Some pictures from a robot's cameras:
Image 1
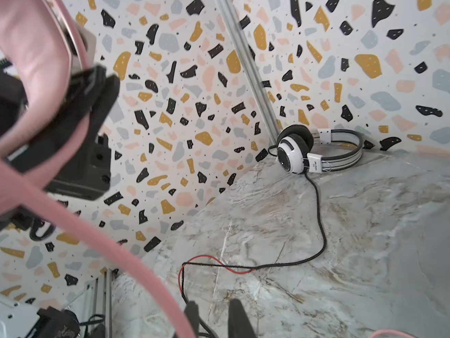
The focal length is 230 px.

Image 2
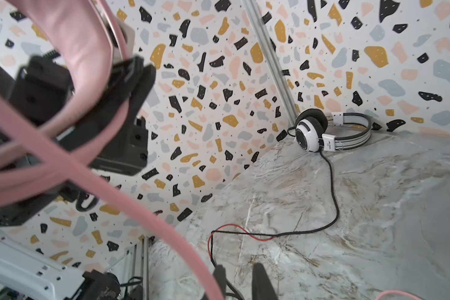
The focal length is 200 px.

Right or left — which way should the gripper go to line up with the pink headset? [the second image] left
